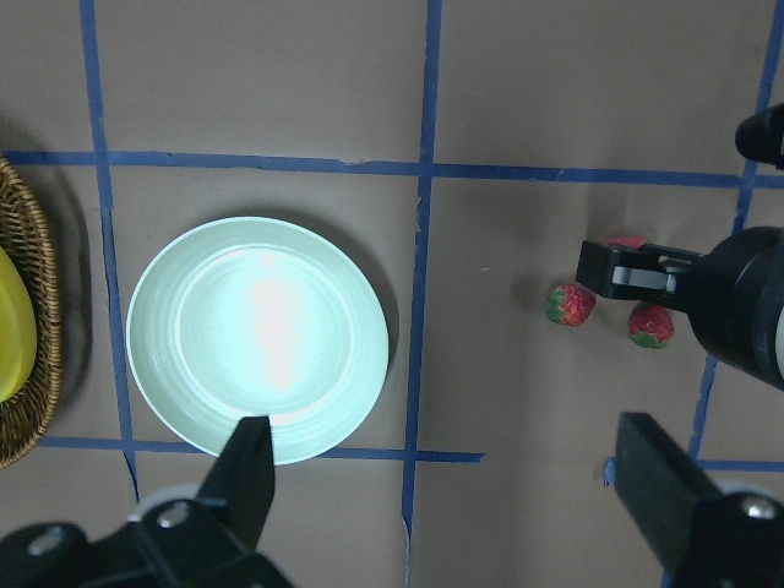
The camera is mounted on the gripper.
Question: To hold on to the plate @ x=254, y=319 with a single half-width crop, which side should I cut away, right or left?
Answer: right

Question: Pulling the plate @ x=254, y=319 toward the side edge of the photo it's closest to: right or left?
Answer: left

